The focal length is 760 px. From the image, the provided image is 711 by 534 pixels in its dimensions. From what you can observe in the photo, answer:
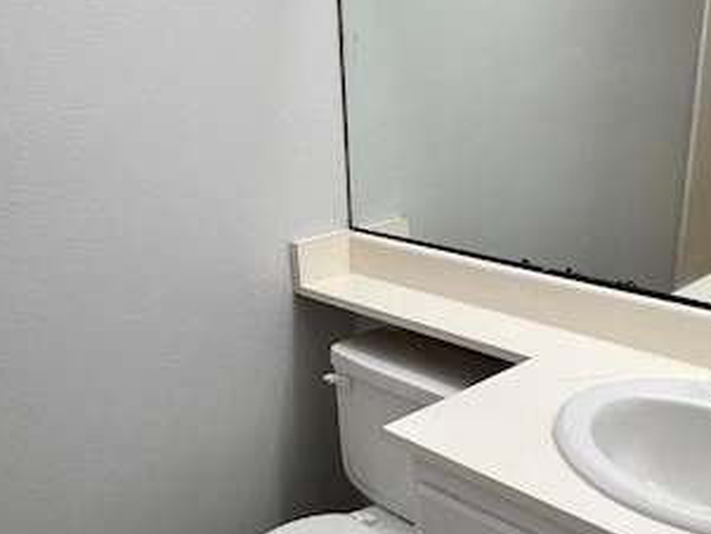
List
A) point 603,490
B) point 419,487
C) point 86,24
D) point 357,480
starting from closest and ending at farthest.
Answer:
point 603,490 < point 419,487 < point 86,24 < point 357,480

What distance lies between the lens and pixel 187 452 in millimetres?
1699

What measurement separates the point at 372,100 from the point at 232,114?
368 mm

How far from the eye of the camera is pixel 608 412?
1133mm

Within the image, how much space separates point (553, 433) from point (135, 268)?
89 cm

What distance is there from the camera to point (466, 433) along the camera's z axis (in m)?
1.08

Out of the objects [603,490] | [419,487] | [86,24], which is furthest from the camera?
[86,24]

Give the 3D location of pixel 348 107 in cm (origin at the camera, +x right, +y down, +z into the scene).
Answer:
(-1, -37, 182)

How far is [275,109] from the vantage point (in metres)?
1.69

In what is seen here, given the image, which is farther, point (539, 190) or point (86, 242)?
point (539, 190)

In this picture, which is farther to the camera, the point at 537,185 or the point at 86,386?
the point at 537,185

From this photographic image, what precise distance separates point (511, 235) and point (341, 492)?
835 millimetres

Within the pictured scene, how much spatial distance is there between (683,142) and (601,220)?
239mm

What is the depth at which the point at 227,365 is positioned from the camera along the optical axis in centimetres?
173

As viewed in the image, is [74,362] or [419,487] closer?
[419,487]

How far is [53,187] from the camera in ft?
4.67

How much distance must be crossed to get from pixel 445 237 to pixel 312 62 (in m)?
0.49

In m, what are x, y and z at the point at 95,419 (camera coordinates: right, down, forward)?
(-0.51, 0.31, 1.55)

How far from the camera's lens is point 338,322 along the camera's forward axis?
1.92m

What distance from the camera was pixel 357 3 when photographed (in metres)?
1.78

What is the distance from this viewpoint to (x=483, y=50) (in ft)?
6.04

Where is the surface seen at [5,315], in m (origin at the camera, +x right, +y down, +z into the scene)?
(-0.60, 0.09, 1.41)

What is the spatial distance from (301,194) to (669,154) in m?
0.83
